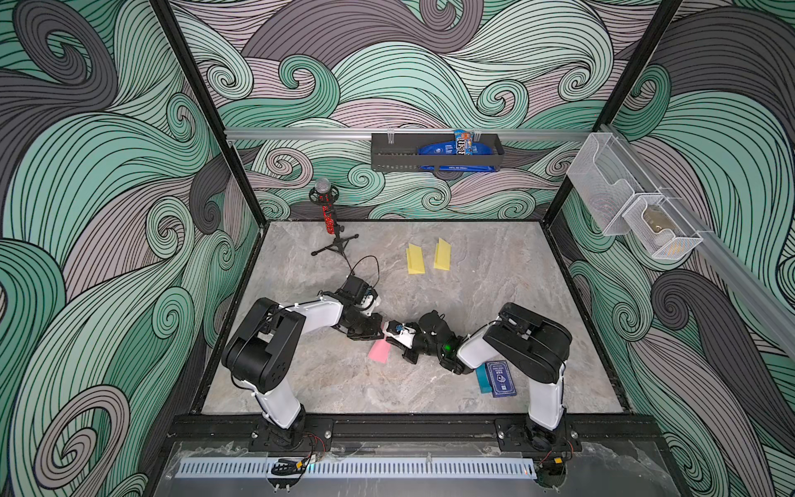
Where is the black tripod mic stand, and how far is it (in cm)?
(327, 194), 97.9 cm
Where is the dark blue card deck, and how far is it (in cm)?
(499, 375), 82.3 cm
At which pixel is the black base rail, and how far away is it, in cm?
(179, 433), 76.0 cm
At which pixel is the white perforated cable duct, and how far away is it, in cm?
(189, 468), 70.5 cm
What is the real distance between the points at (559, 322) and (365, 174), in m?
0.822
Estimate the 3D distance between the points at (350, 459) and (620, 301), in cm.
86.8
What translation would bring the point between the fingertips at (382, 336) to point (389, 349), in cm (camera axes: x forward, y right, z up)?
-2.8, 2.2, -3.1
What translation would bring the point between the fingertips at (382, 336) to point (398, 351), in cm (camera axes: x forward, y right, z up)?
-2.7, 4.6, -3.8
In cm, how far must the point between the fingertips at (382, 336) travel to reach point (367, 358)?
8.0
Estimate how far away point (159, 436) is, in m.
0.726
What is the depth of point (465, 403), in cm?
80.1
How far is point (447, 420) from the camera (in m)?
0.781
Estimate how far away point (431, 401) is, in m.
0.802
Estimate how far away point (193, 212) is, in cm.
86.0
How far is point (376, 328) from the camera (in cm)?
82.1
